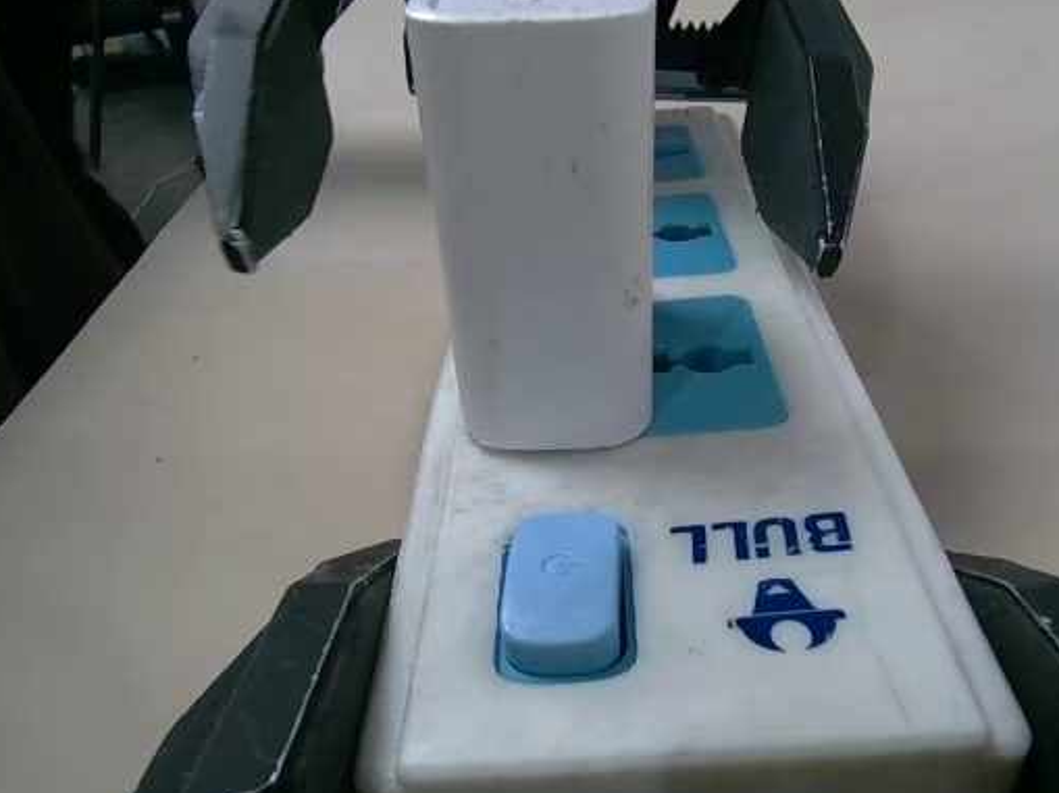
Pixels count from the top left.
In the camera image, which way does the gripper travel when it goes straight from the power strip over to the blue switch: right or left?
left
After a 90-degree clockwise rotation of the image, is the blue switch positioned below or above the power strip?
above
